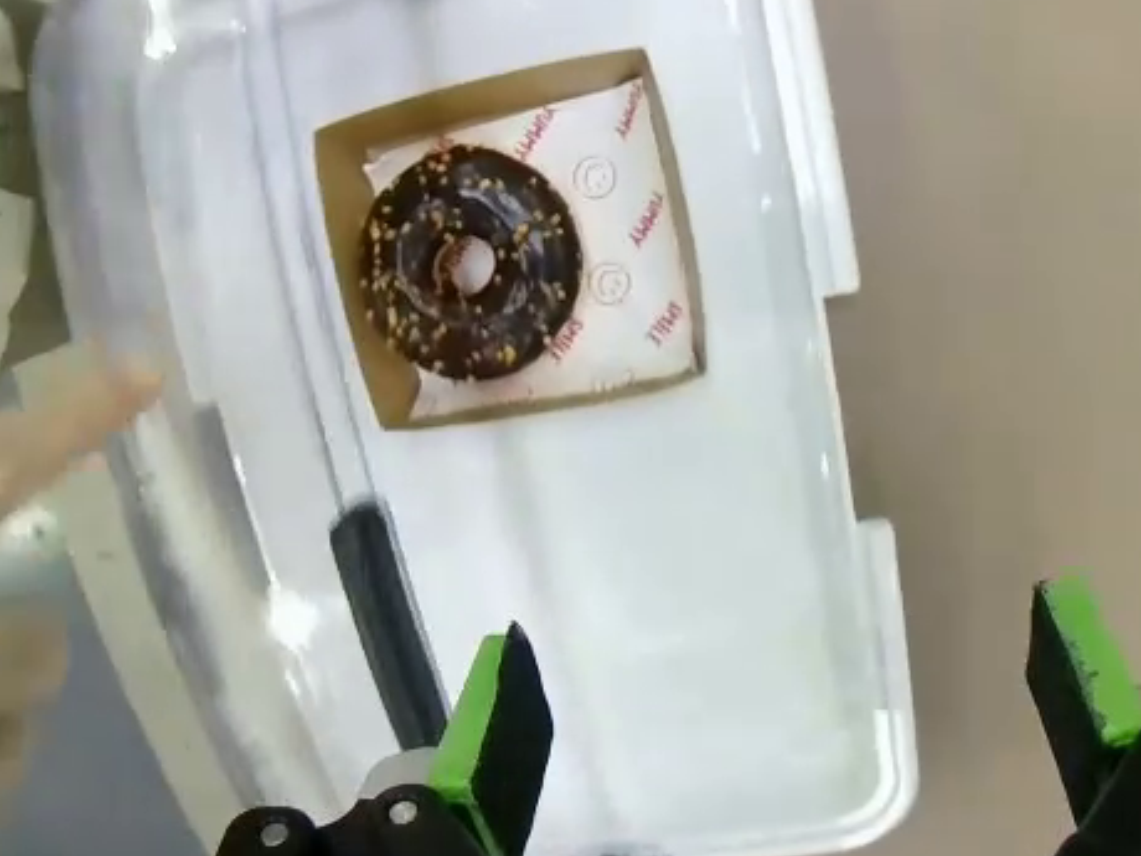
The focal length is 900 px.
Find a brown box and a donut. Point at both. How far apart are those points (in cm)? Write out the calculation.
Brown box: pixel (350, 142), depth ≈ 34.6 cm
Donut: pixel (467, 202), depth ≈ 34.4 cm
Difference in the image plane ≈ 6.0 cm
Depth difference = 34.6 − 34.4 = 0.2 cm
Distance = √(difference in the image plane² + depth difference²) = √(6.0² + 0.2²) = 6.0 cm
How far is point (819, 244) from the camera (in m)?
0.35
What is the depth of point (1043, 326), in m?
0.38
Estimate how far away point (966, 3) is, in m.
0.35
